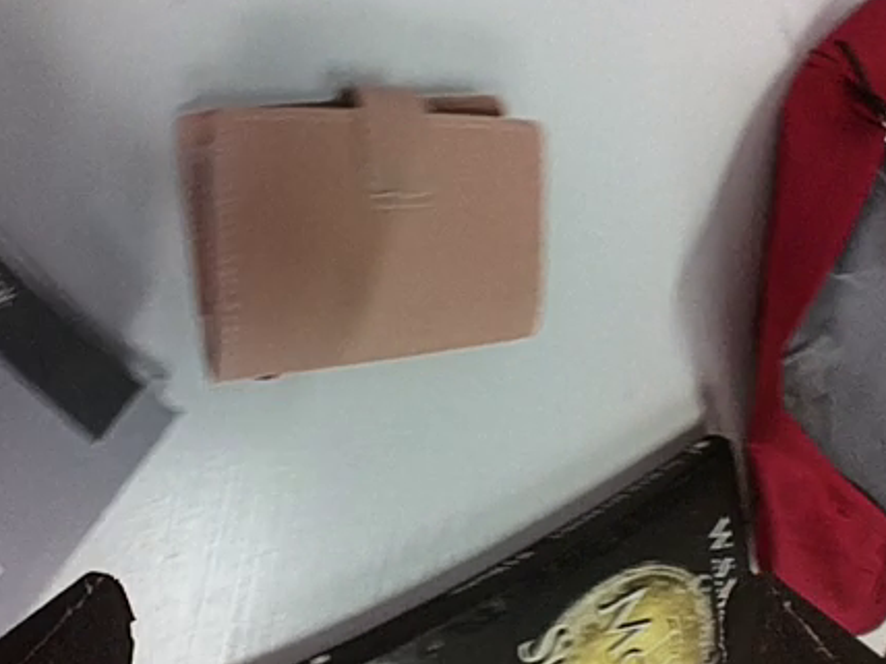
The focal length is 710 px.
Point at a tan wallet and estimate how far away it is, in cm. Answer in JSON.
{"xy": [359, 232], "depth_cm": 19.4}
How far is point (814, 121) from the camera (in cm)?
29.4
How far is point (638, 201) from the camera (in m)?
0.271
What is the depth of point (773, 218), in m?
0.307
